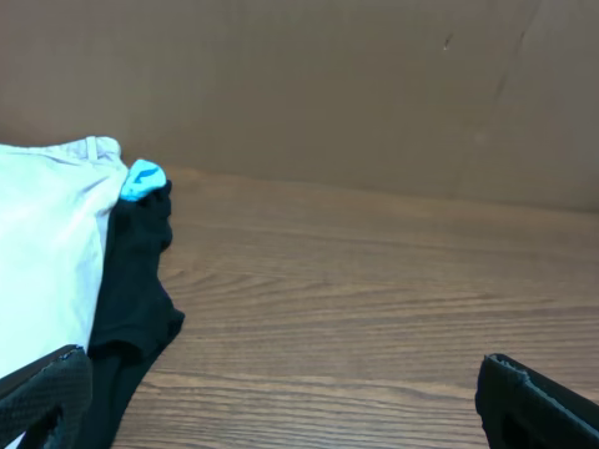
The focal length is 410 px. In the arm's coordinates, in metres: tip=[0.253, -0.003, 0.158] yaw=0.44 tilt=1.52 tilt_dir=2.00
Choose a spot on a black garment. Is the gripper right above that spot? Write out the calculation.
Black garment: pixel (137, 317)
Going straight down, the gripper lands: below the image
Error right in the image ≈ -0.090 m
Error up in the image ≈ 0.166 m
Image right, in the arm's axes = (cos(yaw), sin(yaw)) = (cos(0.44), sin(0.44)) = (0.905, 0.426)
Image up, in the arm's axes = (-sin(yaw), cos(yaw)) = (-0.426, 0.905)
Move = error right · image right + error up · image up = -0.090 · (0.905, 0.426) + 0.166 · (-0.426, 0.905) = (-0.152, 0.112) m
Target = tip + move = (0.253, -0.003) + (-0.152, 0.112) = (0.101, 0.109) m
Distance to move = √((-0.152)² + 0.112²) = 0.189 m
Lined up (within 0.02 m)? 0.189 ≥ 0.02, so no
